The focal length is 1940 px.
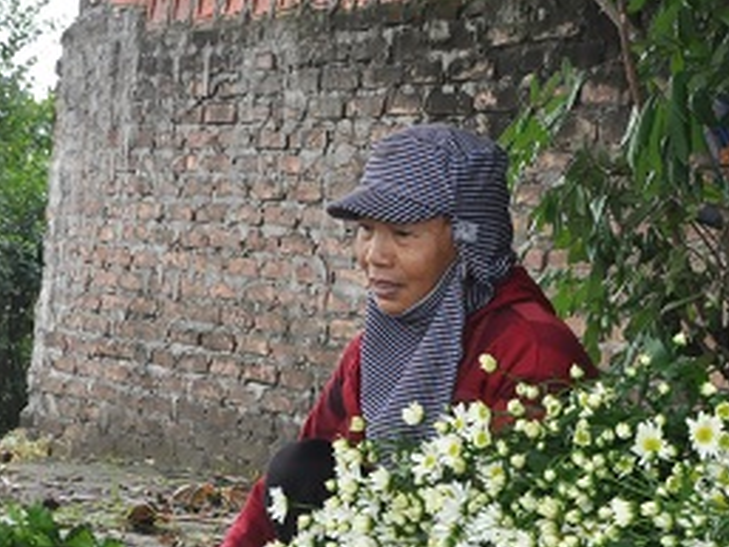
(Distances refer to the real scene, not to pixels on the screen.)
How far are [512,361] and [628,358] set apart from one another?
88cm

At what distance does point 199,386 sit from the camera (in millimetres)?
9467

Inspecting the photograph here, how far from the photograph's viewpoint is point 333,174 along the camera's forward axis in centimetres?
849

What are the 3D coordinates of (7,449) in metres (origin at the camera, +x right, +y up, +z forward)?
(-1.99, -0.98, 10.73)

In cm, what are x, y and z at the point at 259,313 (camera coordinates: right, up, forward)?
(-49, -18, 899)

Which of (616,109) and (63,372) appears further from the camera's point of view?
(63,372)

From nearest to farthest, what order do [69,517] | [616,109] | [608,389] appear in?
1. [608,389]
2. [616,109]
3. [69,517]

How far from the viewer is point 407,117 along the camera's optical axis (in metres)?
7.93

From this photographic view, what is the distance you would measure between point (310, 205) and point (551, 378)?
544cm

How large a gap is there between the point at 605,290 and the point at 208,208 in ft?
16.0

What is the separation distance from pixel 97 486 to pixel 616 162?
473 cm

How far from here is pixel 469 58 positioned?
7.48m

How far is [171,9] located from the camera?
33.3 ft

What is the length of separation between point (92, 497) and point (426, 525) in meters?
6.09

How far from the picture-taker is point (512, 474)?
8.93 ft

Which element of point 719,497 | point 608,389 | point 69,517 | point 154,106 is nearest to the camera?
point 719,497

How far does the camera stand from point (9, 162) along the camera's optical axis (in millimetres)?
16055

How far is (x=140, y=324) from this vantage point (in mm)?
10108

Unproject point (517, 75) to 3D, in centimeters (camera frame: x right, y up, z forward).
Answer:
(56, 73, 721)

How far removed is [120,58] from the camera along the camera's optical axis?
1067 cm

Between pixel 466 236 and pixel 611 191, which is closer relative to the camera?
pixel 466 236

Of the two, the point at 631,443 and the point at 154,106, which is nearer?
the point at 631,443

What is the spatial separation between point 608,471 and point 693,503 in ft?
0.87
